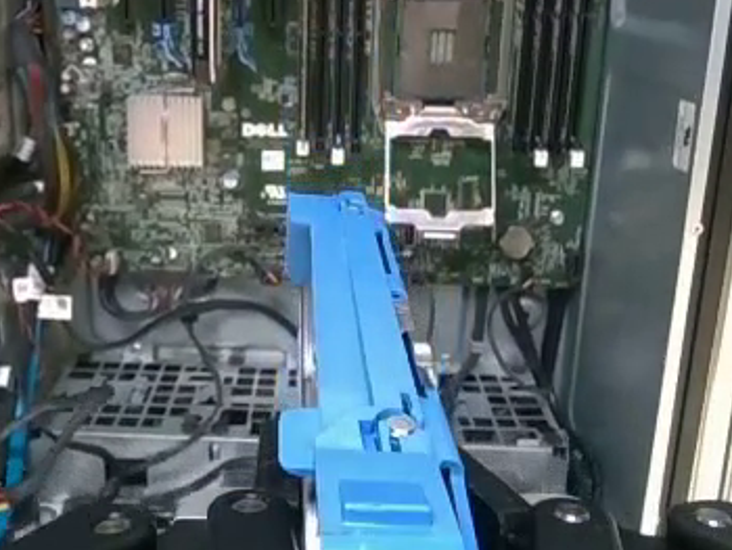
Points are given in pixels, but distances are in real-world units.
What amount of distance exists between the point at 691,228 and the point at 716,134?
0.138ft

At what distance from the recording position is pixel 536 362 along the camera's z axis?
55.1cm

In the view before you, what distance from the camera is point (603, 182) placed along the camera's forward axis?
484mm

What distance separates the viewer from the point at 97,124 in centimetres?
47.3

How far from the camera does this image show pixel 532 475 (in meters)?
0.466

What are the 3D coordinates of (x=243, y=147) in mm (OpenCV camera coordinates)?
(-73, -76, 484)

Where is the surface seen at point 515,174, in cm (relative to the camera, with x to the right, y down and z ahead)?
(8.8, -6.0, 49.6)

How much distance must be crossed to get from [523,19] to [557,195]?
4.18 inches

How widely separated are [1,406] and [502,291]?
308 millimetres

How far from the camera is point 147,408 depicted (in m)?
0.489

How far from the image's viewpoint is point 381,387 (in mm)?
146

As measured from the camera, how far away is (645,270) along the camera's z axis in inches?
16.70

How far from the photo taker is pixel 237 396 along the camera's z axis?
0.508 metres

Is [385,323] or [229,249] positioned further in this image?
[229,249]

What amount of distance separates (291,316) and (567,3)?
0.831 ft

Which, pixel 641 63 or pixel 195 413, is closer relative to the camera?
pixel 641 63

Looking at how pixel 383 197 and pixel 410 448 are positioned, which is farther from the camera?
pixel 383 197

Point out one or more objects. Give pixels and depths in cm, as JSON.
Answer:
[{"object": "motherboard", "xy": [312, 1], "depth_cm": 45.2}, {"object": "disk", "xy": [364, 375], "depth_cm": 15.2}]
